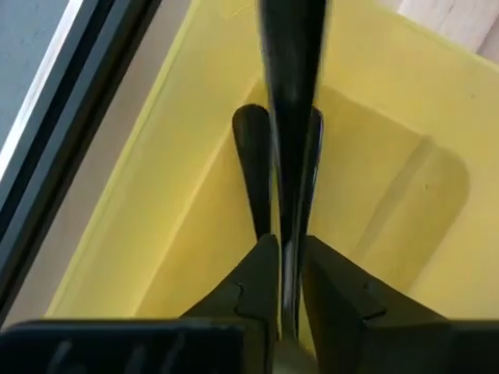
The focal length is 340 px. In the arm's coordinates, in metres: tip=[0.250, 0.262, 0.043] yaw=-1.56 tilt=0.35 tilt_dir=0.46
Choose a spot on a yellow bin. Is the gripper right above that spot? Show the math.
Yellow bin: pixel (450, 204)
Where the gripper would land: (297, 227)
Error right in the picture ≈ 0.067 m
Error up in the picture ≈ 0.010 m
Picture right, in the arm's axes = (cos(yaw), sin(yaw)) = (cos(-1.56), sin(-1.56)) = (0.011, -1.000)
Picture up, in the arm's axes = (-sin(yaw), cos(yaw)) = (1.000, 0.011)
Move = error right × picture right + error up × picture up = 0.067 × (0.011, -1.000) + 0.010 × (1.000, 0.011) = (0.011, -0.067) m
Target = tip + move = (0.250, 0.262) + (0.011, -0.067) = (0.261, 0.195) m
Length of the move = √(0.011² + (-0.067)²) = 0.068 m
Lined up (within 0.02 m)? 0.068 ≥ 0.02, so no
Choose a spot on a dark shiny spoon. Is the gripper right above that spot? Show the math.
Dark shiny spoon: pixel (245, 119)
Where the gripper would land: (297, 227)
Error right in the picture ≈ -0.021 m
Error up in the picture ≈ 0.048 m
Picture right, in the arm's axes = (cos(yaw), sin(yaw)) = (cos(-1.56), sin(-1.56)) = (0.011, -1.000)
Picture up, in the arm's axes = (-sin(yaw), cos(yaw)) = (1.000, 0.011)
Move = error right × picture right + error up × picture up = -0.021 × (0.011, -1.000) + 0.048 × (1.000, 0.011) = (0.048, 0.022) m
Target = tip + move = (0.250, 0.262) + (0.048, 0.022) = (0.298, 0.284) m
Length of the move = √(0.048² + 0.022²) = 0.053 m
Lined up (within 0.02 m)? 0.053 ≥ 0.02, so no
